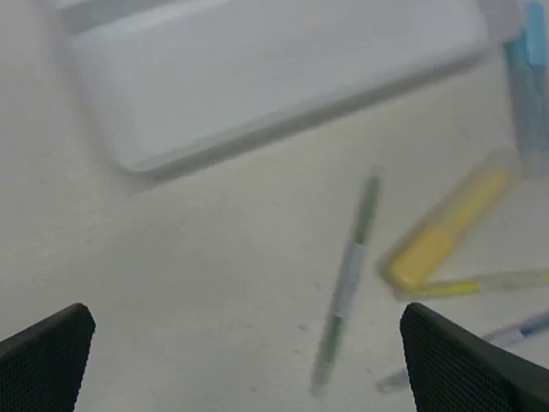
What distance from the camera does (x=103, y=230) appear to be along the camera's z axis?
1.039 feet

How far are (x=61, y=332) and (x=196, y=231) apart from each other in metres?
0.198

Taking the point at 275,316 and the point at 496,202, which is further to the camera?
the point at 496,202

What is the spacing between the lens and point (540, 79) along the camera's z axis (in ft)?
1.197

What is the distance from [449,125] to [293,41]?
0.387ft

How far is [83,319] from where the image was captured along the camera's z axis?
0.460ft

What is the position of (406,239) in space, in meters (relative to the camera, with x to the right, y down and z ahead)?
(0.087, 0.023, 0.342)

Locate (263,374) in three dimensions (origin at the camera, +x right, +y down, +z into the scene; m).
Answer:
(-0.007, 0.107, 0.322)

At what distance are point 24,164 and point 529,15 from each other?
1.141ft

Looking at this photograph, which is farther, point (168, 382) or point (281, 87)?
point (281, 87)

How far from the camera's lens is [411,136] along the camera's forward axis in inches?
13.73

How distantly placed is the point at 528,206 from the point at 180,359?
255 millimetres

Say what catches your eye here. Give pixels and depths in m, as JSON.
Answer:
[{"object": "green pen", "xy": [347, 281], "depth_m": 0.335}]

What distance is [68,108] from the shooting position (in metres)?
0.320

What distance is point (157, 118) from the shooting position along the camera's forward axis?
32.5 centimetres

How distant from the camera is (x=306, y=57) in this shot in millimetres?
341

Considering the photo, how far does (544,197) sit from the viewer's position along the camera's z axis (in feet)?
1.177
